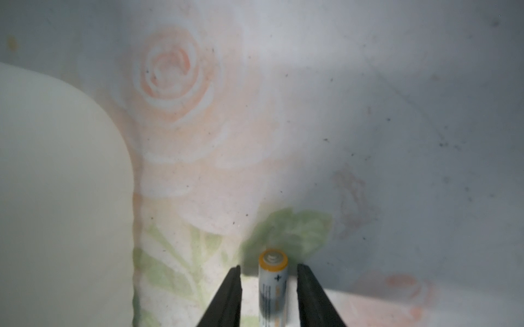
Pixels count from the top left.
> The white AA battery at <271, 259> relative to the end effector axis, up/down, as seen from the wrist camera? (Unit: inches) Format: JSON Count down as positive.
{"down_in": -0.4}
